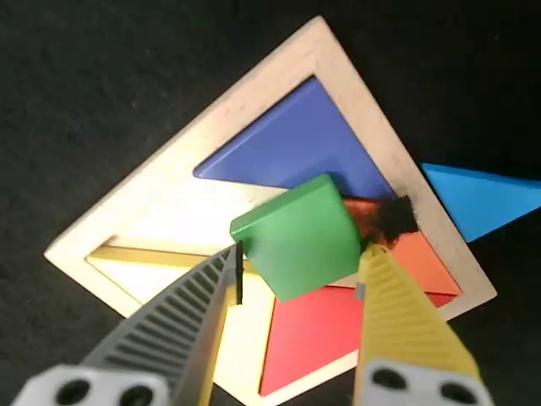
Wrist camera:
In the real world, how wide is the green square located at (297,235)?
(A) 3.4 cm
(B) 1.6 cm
(A)
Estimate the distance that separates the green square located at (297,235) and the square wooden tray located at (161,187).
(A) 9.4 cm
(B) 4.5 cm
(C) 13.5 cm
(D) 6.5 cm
(B)
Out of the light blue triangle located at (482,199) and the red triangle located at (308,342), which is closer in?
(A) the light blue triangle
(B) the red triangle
(A)
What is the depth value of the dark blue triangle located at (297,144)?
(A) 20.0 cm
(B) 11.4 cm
(B)
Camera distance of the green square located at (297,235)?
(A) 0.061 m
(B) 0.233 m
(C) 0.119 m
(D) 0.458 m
(C)
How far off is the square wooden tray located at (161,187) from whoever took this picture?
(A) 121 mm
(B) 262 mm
(A)
